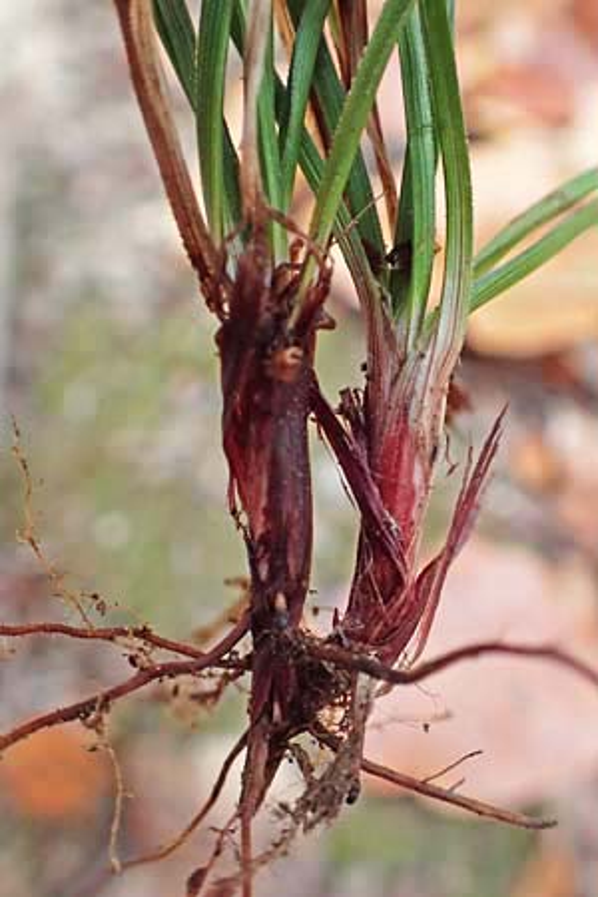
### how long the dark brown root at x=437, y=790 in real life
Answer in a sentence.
The estimate for the length of the dark brown root at x=437, y=790 is 2.5 cm.

